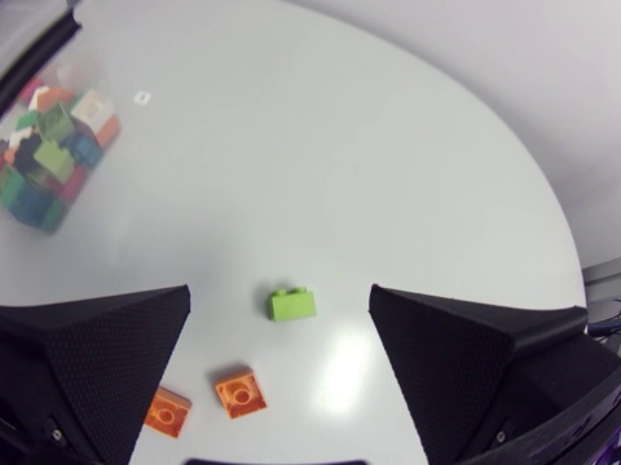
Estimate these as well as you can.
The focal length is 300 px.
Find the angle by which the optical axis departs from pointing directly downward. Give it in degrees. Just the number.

20

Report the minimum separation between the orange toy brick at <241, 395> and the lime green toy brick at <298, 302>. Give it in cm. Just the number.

4.4

